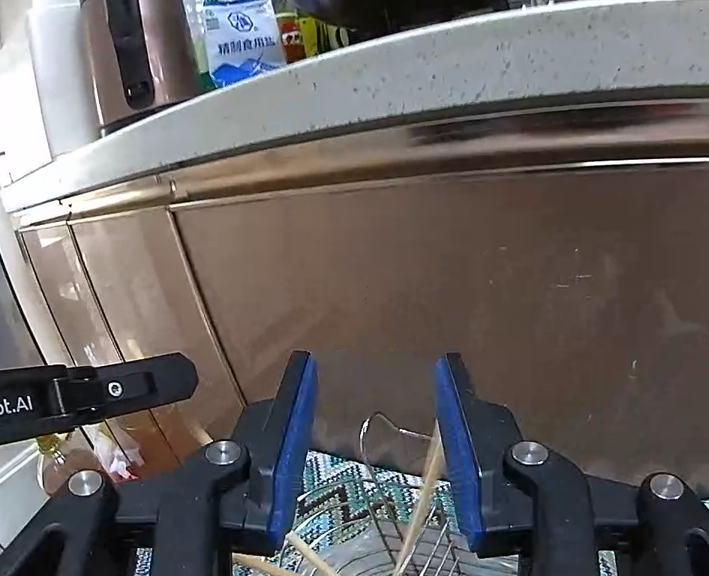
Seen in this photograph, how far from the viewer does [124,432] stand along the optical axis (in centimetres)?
79.9

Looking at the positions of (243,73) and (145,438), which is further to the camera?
(145,438)

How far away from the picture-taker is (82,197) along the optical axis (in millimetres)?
482

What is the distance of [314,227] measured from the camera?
31.5 cm

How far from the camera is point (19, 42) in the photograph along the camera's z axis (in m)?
0.444

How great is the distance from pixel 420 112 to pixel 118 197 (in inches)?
13.57

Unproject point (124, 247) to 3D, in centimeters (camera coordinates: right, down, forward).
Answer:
(-25.7, -4.0, 47.0)

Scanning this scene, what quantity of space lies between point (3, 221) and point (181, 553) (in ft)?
3.404

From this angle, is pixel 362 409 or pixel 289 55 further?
pixel 289 55

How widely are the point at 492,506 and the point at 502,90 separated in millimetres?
197

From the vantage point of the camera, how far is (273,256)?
0.350 metres

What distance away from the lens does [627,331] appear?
237 millimetres

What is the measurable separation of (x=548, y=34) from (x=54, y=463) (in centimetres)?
103.8

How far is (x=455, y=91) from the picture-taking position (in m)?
0.218

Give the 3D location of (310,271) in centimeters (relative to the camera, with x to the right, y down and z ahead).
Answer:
(-3.2, -1.2, 33.8)

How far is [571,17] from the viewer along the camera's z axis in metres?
0.170

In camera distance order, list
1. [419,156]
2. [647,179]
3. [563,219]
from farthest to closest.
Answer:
[419,156], [563,219], [647,179]
